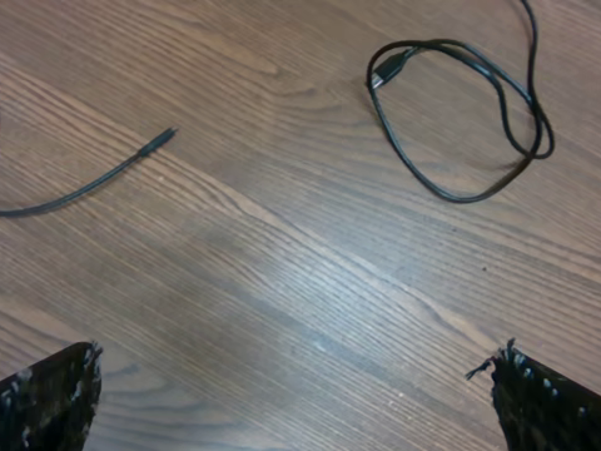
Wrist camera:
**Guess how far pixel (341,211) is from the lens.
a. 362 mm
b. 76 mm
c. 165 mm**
a

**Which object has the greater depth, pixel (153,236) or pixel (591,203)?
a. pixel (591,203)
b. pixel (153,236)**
a

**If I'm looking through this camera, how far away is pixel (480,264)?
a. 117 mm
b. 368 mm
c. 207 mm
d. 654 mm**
b

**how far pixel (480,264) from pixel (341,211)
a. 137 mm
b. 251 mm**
a

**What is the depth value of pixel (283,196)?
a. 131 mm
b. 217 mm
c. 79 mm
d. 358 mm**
d

